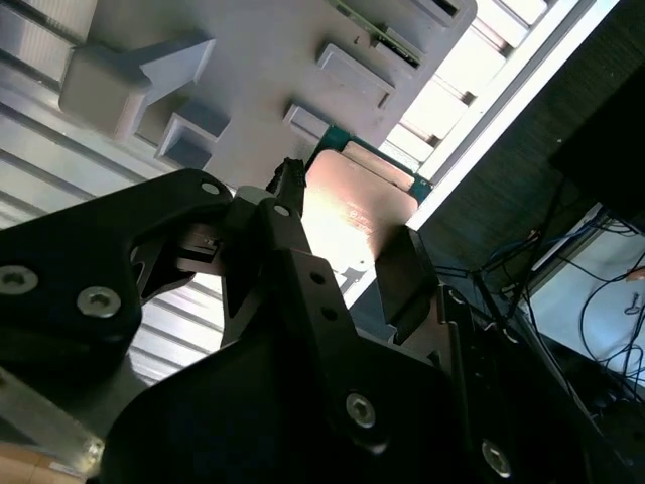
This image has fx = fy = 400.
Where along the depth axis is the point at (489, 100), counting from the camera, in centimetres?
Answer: 30.1 cm.
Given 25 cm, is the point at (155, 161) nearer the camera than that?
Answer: No.
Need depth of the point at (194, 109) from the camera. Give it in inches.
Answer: 11.2 in.
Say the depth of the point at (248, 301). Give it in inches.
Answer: 3.9 in.
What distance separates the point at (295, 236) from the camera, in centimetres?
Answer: 10.5 cm.
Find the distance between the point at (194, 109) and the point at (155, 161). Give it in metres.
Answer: 0.070 m.
